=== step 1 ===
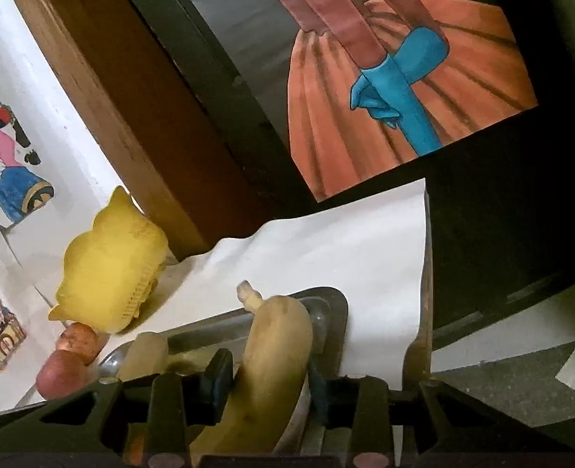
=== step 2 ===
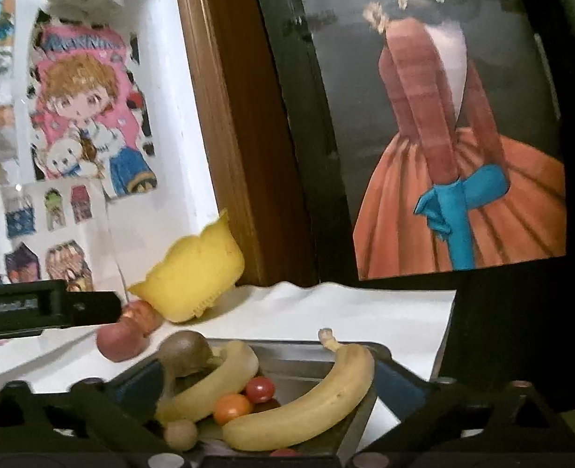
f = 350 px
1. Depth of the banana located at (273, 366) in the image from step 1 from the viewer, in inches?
approximately 4.8 inches
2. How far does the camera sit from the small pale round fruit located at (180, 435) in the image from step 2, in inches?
approximately 9.2 inches
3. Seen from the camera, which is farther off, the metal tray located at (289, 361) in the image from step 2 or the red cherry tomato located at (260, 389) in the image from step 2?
the metal tray
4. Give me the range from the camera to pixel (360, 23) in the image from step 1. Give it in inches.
approximately 23.5 inches
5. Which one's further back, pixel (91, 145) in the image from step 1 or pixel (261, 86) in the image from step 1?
pixel (261, 86) in the image from step 1
